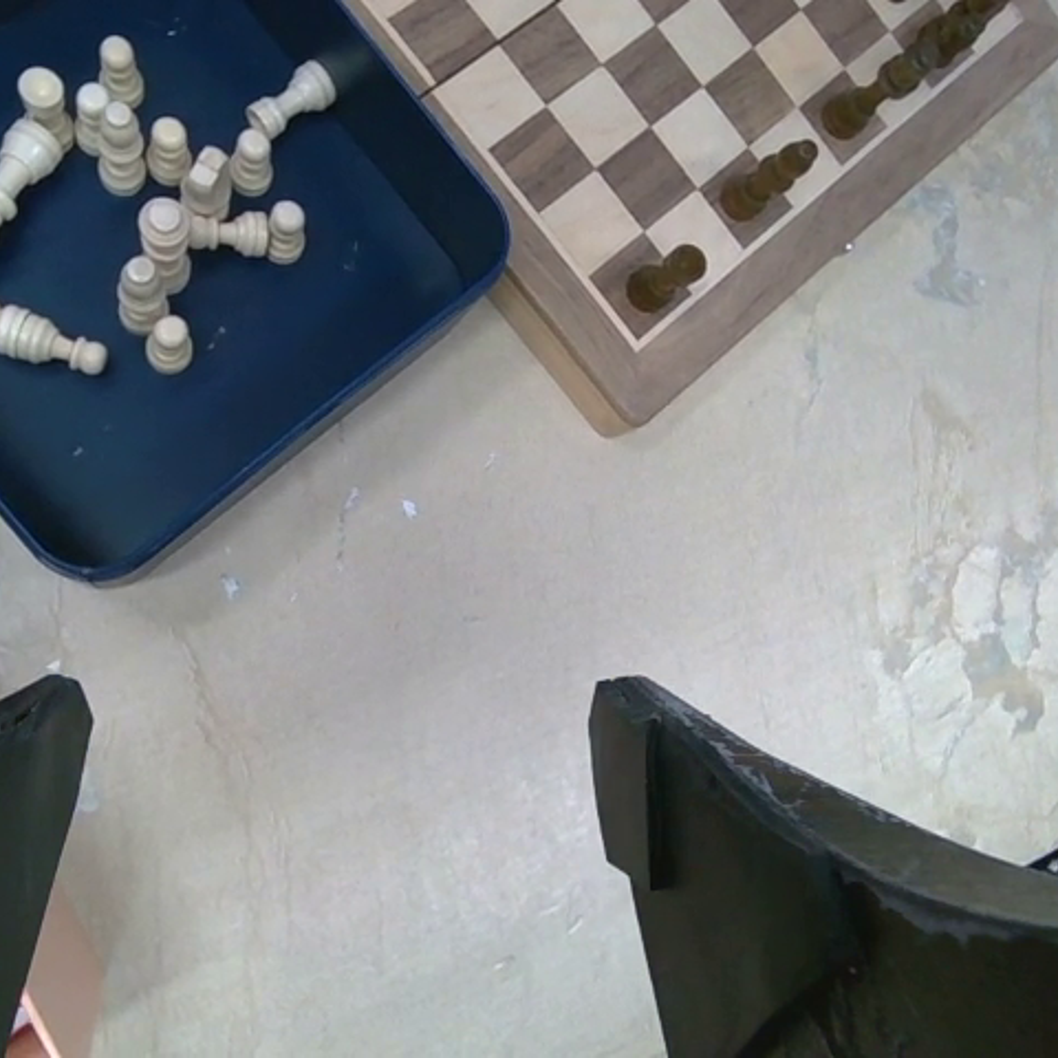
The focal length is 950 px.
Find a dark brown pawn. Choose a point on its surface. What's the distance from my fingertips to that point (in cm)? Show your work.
Where the fingertips would meet: pixel (350, 698), depth ≈ 14.8 cm
Dark brown pawn: pixel (668, 276), depth ≈ 33.2 cm
Ahead = object depth - fingertip depth = 33.2 - 14.8 = 18.4 cm
Right of the fingertips ≈ 10.2 cm
Down from the fingertips ≈ -11.7 cm
Straight-line distance = √(ahead² + right² + down²) = √(18.4² + 10.2² + (-11.7)²) = 24.1 cm
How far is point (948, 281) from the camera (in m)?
0.42
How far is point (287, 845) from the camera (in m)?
0.33
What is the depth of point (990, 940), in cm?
5.5
